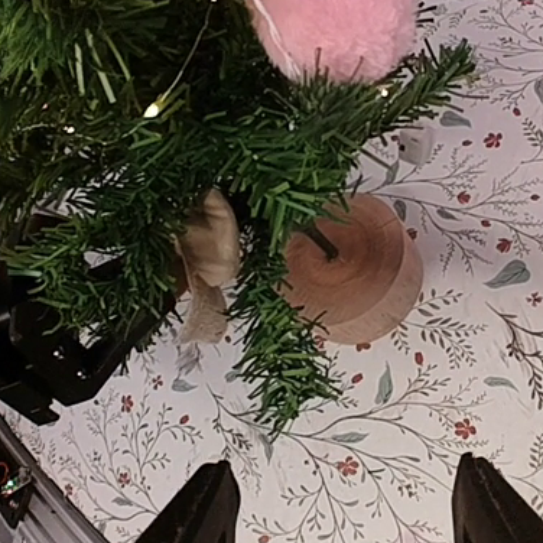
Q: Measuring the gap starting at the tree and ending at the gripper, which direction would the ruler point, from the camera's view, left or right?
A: Right
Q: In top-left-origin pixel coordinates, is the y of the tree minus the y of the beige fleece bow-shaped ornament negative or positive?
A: Negative
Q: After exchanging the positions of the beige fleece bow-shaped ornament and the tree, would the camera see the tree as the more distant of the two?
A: Yes
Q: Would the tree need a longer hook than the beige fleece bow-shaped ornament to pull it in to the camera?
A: No
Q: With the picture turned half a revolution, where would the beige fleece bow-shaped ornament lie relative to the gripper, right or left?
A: Right
